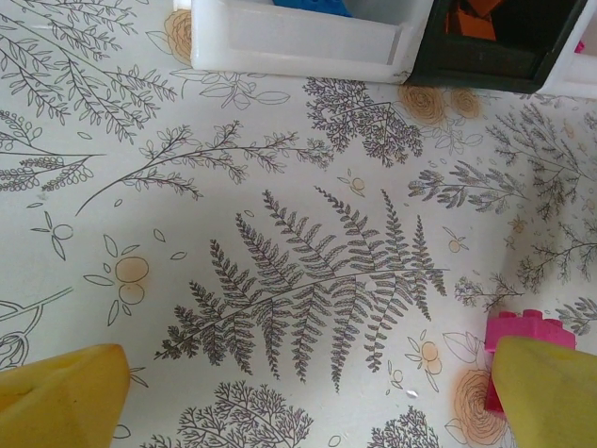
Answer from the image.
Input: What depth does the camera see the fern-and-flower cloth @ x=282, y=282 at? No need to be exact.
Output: around 18 cm
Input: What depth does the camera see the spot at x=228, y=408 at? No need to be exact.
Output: around 15 cm
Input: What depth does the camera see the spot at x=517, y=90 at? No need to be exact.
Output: around 25 cm
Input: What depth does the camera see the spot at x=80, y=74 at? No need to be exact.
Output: around 17 cm
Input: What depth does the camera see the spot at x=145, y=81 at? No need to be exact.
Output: around 18 cm
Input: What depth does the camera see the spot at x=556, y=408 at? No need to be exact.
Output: around 7 cm
